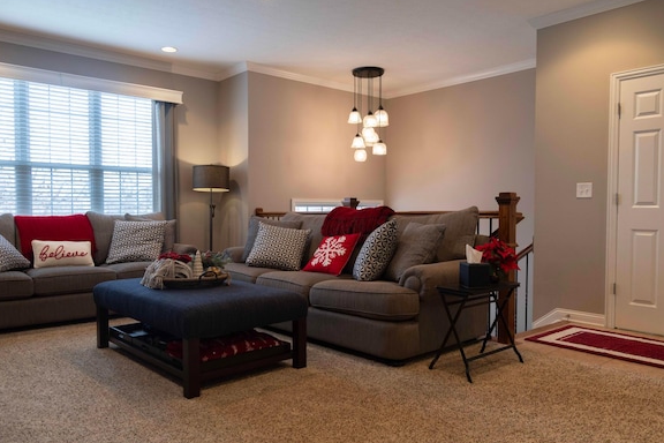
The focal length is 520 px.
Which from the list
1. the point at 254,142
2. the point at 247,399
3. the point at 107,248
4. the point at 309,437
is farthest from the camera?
the point at 254,142

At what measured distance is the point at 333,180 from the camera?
6547mm

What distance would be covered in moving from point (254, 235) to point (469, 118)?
306 cm

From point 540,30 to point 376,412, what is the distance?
3.60 metres

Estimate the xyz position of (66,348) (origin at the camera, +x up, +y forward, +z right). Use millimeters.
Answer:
(-850, 3408, -1774)

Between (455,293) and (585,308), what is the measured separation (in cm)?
194

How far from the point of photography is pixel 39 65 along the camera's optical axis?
4.84m

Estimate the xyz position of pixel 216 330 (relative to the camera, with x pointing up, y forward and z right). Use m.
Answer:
(-0.55, 2.58, -0.58)

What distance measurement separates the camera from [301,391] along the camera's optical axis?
8.61ft

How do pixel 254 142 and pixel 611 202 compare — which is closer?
pixel 611 202

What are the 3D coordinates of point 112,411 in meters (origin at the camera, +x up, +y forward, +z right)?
(-0.87, 2.35, -1.01)

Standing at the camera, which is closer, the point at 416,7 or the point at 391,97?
the point at 416,7

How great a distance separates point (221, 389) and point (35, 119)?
363 cm

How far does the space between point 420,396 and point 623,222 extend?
2.41 meters

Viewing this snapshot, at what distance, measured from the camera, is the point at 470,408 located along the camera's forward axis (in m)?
2.41

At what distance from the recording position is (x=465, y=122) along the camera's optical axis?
621 cm

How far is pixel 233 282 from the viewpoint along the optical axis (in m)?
3.42

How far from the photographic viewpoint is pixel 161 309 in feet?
8.77

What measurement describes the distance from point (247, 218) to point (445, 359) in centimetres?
313

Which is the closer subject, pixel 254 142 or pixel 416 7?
pixel 416 7

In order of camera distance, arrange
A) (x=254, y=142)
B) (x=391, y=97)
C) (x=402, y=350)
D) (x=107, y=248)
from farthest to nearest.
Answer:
(x=391, y=97) → (x=254, y=142) → (x=107, y=248) → (x=402, y=350)

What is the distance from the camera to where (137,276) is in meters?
4.50

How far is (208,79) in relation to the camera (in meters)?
6.03
